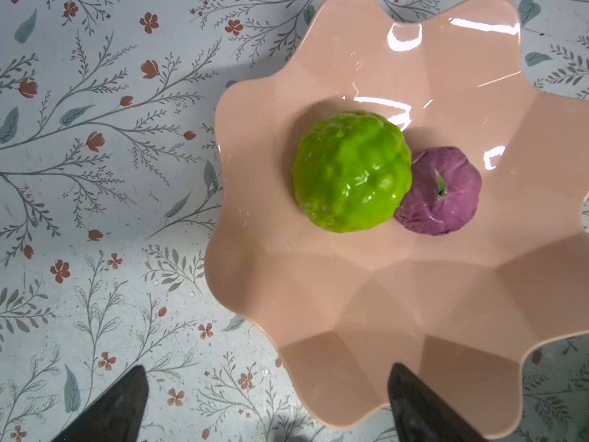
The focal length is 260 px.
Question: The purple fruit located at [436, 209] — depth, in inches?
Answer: Depth: 6.5 in.

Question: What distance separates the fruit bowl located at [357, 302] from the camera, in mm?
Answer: It's roughly 198 mm from the lens.

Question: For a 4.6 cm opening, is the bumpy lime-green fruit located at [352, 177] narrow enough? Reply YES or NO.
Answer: NO.

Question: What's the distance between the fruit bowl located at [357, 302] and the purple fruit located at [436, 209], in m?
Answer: ~0.082 m

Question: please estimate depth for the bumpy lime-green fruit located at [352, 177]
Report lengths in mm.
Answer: Roughly 146 mm from the viewpoint.

